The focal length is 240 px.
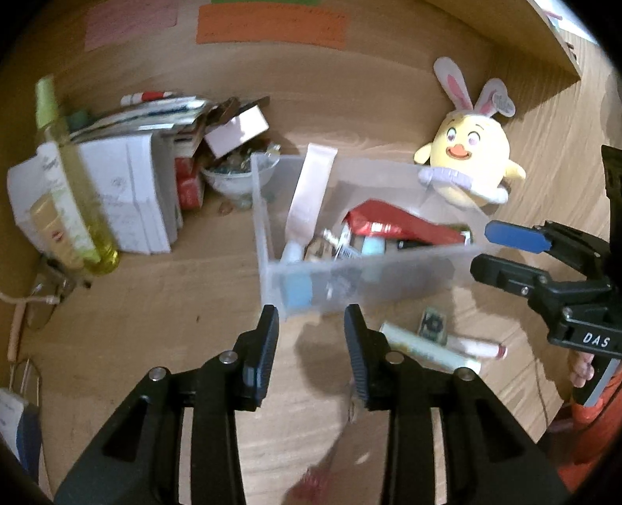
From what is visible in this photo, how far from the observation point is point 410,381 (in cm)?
6.3

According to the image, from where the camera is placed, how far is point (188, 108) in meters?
0.186

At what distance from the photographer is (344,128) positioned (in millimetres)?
357

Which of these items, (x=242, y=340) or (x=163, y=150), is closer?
(x=242, y=340)

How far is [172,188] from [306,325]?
196 mm

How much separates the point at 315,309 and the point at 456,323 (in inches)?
5.94

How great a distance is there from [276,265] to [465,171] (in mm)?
344

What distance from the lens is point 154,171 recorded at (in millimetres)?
170

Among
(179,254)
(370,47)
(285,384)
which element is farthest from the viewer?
(370,47)

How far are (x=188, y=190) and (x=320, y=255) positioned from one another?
6.67 inches

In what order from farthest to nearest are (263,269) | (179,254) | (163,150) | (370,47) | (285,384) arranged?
1. (370,47)
2. (179,254)
3. (163,150)
4. (285,384)
5. (263,269)

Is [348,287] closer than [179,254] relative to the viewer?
Yes

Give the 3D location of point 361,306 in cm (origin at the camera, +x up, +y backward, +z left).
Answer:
(-4.9, -21.5, -4.7)

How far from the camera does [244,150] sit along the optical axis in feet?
0.921

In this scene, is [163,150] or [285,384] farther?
[163,150]

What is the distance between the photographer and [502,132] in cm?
27.7

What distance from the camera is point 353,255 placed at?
22.7 centimetres

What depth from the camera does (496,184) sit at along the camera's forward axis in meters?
0.304

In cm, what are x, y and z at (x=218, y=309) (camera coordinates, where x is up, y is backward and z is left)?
(-5.0, -19.8, 8.2)

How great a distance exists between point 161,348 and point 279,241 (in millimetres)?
164

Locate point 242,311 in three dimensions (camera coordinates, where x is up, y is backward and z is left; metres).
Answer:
(-0.052, -0.201, 0.060)

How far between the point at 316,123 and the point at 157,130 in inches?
9.70

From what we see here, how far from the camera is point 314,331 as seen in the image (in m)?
0.196
